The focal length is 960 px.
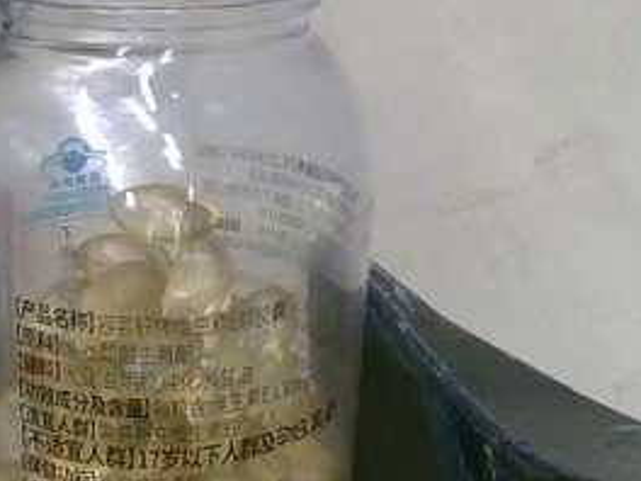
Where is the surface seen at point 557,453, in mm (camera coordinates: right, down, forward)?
(17, 16, 76)

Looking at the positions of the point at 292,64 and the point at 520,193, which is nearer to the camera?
the point at 292,64

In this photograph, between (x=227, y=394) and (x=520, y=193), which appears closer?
(x=227, y=394)

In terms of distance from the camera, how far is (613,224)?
1.524 feet

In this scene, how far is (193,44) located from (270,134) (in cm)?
1.2

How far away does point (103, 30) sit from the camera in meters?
0.09

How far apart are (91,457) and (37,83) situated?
0.04 metres

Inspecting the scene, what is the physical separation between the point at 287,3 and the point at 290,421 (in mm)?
43

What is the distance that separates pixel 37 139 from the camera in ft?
0.29

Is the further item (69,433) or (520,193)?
(520,193)

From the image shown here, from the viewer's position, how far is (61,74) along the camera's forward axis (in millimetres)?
88

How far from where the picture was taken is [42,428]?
96 millimetres

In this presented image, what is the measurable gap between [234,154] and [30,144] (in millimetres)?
20

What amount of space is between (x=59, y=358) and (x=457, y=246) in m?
0.36

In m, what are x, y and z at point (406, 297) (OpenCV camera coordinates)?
(0.010, 0.007, 0.123)

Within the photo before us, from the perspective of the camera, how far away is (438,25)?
47.3 cm

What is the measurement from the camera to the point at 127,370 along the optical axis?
0.09m

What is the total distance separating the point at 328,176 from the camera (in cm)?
9.9

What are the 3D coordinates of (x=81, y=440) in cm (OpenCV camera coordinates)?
(-2.4, 2.0, 9.5)

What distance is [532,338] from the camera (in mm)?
444

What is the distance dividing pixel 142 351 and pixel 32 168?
0.067 ft
